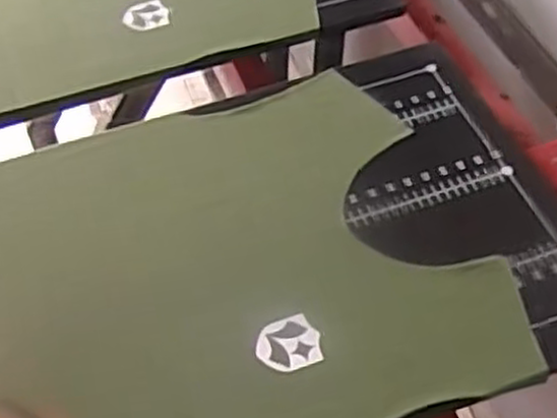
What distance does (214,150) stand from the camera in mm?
799

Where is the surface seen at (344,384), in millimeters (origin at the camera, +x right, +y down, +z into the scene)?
(55, 148, 661)

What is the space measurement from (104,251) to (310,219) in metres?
0.204

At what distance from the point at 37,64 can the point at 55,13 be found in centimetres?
8.4

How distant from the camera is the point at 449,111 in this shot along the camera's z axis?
0.831 metres

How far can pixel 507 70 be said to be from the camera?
2.971ft

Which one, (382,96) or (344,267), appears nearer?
(344,267)

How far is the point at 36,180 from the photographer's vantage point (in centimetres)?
77.6

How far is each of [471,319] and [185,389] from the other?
10.08 inches

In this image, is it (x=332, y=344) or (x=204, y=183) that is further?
(x=204, y=183)

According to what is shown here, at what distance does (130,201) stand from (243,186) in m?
0.114

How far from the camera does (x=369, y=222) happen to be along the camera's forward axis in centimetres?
76.3

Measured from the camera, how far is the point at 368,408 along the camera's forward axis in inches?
25.46

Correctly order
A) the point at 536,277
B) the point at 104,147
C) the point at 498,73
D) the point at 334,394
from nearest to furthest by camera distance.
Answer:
the point at 334,394
the point at 536,277
the point at 104,147
the point at 498,73

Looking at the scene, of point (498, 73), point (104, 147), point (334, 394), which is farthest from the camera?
point (498, 73)

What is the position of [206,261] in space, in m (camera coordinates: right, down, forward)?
(-0.069, 0.050, 0.740)

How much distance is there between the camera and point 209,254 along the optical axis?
74.5cm

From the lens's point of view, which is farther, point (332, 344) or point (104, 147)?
point (104, 147)

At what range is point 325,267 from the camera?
73.6 cm

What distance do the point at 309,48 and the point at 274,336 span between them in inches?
23.80

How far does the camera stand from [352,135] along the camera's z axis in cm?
80.4

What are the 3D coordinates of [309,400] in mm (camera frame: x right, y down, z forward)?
(25, 158, 651)

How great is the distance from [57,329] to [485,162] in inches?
17.57
